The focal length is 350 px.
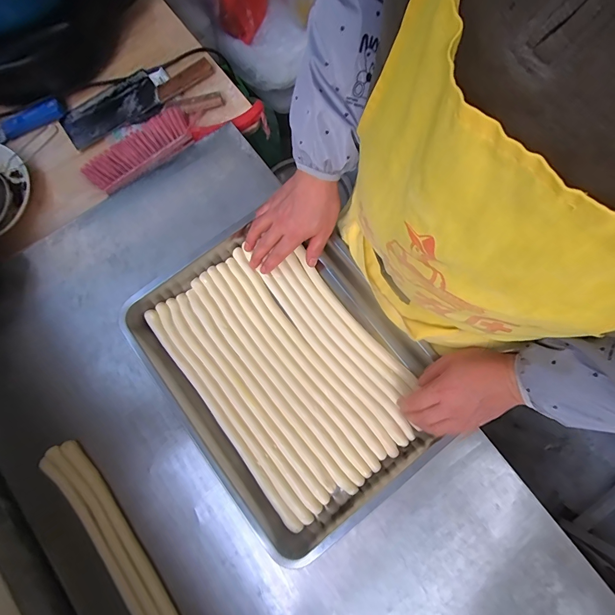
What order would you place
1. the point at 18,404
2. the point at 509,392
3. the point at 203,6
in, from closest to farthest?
the point at 509,392, the point at 18,404, the point at 203,6

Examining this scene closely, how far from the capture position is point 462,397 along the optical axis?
41.9cm

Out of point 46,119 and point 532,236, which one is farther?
point 46,119

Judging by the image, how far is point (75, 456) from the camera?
500mm

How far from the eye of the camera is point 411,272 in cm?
33.5

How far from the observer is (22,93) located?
2.032 ft

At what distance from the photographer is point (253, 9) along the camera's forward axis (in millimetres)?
1026

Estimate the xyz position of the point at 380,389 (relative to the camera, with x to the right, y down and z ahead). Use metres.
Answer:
(0.109, 0.123, 0.525)

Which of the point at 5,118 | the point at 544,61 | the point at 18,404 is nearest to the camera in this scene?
the point at 544,61

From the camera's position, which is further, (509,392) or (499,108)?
(509,392)

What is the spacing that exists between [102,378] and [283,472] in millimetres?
306

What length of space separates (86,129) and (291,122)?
46.3 cm

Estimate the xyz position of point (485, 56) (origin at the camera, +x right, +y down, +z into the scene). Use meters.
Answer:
(0.088, -0.124, 0.174)

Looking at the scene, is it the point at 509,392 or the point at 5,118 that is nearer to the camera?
the point at 509,392

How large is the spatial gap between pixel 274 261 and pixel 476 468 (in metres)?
0.42

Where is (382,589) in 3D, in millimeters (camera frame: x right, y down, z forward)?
(103, 386, 480)

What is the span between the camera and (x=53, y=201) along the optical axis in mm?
631

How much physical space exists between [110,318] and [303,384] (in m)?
0.31

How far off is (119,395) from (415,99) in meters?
0.53

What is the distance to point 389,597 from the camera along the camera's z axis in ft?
1.56

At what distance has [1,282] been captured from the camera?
0.55 meters

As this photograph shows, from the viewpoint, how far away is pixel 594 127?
0.502 ft

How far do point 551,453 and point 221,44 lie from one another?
169.3 centimetres
